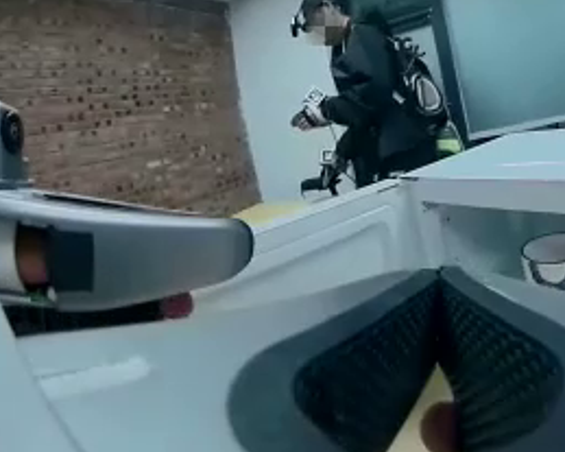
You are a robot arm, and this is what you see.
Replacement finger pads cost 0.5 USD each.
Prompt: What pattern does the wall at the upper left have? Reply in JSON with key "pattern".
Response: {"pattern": "brick"}

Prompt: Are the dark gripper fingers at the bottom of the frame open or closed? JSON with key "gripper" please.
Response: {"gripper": "closed"}

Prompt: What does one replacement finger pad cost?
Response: One replacement finger pad costs 0.5 USD.

Prompt: What margin of depth does point [245, 140] have over the cup at [555, 263]?
Response: 10.0 feet

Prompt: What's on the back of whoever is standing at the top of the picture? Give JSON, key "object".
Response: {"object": "backpack"}

Prompt: Please estimate how far point [369, 125] lies from the cup at [555, 263].
Response: 3.2 feet

